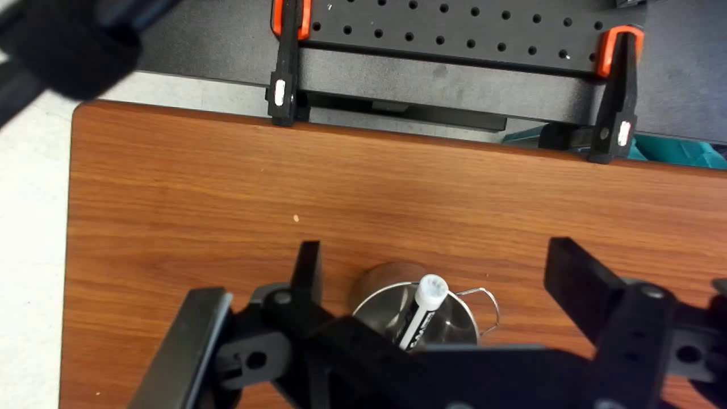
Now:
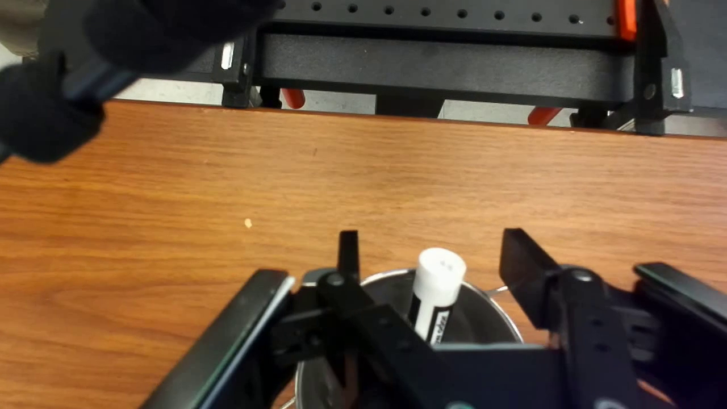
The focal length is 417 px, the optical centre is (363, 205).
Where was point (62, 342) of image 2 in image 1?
[171, 295]
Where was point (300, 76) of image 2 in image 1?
[333, 89]
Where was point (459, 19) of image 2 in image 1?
[468, 48]
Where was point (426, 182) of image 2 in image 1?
[428, 192]
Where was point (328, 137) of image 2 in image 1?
[356, 154]
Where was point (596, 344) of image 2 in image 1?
on the gripper
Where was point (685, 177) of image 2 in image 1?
[617, 196]
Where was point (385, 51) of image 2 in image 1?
[404, 70]
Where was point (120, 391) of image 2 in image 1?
hidden
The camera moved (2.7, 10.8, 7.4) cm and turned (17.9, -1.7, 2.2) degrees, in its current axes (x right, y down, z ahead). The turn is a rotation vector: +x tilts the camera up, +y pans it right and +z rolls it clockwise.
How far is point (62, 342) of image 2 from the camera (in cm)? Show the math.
Same point in image 1: (171, 295)
Lens distortion: small
Corrected for the turn = (171, 295) rotated by (-17.9, 1.7, -2.2) degrees = (169, 452)
Parallax in y = 452 - 342 = 110 px
Pixels from centre = 452 - 205 = 247 px
Depth = (focal length * move down - pixels from centre * move ahead) / parallax = (417 * 10.8 - 247 * 7.4) / 110 = (4503.6 - 1827.8) / 110 = 2675.8 / 110 = 24.3 cm
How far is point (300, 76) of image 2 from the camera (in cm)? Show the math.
Same point in image 1: (333, 89)
Lens distortion: small
Corrected for the turn = (333, 89) rotated by (-17.9, 1.7, -2.2) degrees = (345, 223)
Parallax in y = 223 - 76 = 147 px
Pixels from centre = 223 - 205 = 18 px
Depth = (focal length * move down - pixels from centre * move ahead) / parallax = (417 * 10.8 - 18 * 7.4) / 147 = (4503.6 - 133.2) / 147 = 4370.4 / 147 = 29.7 cm
